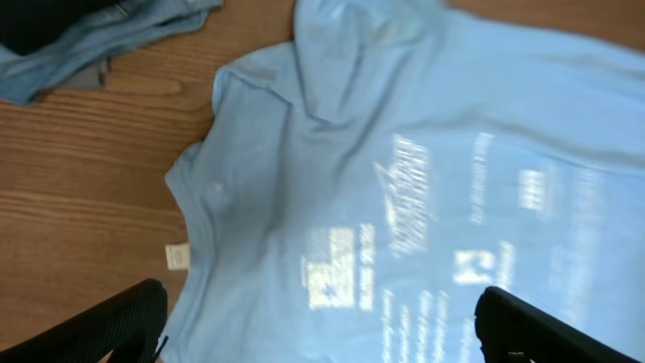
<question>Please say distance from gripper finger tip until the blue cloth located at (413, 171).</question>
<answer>25.7 cm in a straight line.</answer>
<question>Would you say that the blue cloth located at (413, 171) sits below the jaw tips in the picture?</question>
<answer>No.</answer>
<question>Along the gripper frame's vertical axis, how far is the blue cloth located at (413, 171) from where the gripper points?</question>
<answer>Move the gripper 6.4 cm down.</answer>
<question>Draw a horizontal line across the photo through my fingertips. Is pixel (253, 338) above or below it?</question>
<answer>In the photo, pixel (253, 338) is below the fingertips.</answer>
